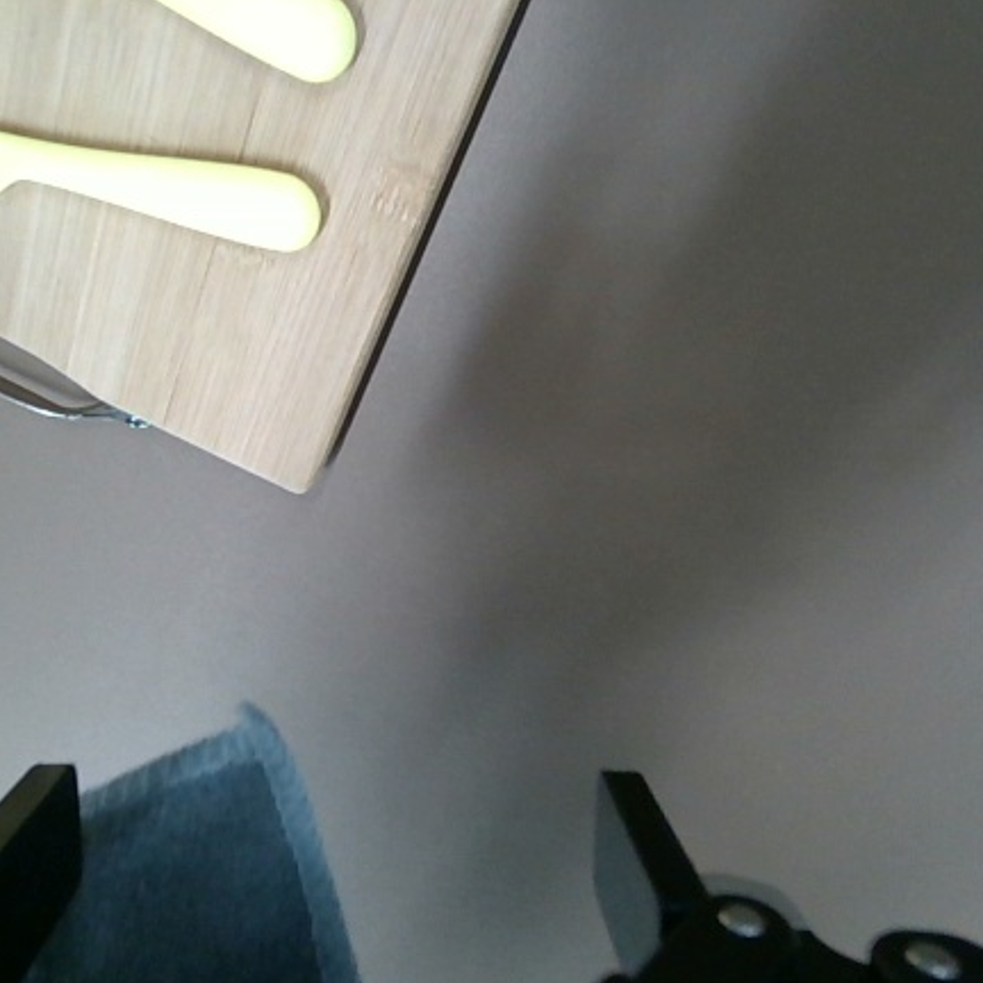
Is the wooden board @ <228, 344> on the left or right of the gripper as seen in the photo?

left

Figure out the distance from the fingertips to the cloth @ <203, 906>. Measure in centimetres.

3.2

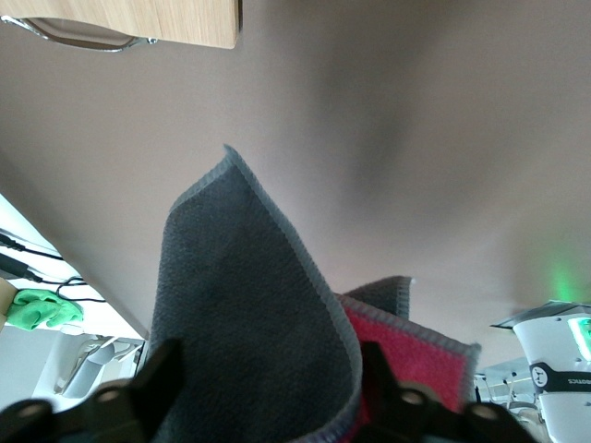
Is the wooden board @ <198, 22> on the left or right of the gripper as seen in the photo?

left

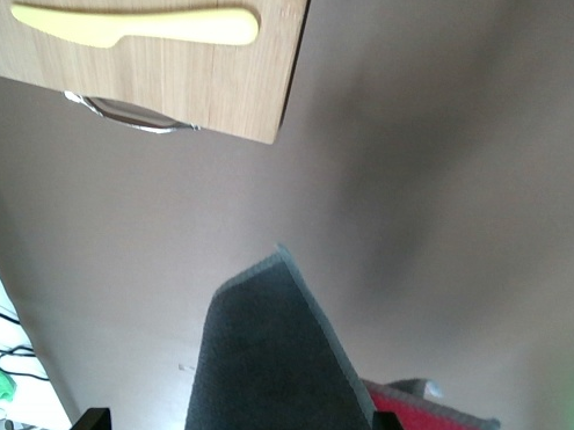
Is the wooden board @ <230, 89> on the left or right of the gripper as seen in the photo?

left

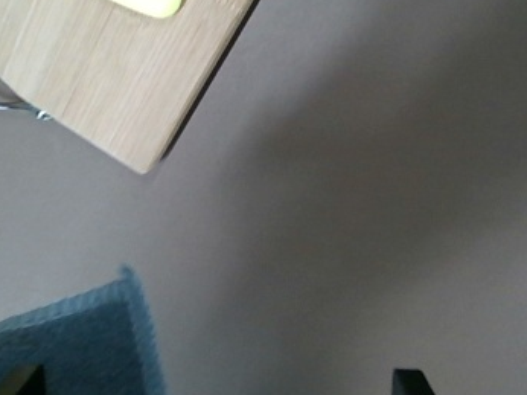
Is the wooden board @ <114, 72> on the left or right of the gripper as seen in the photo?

left

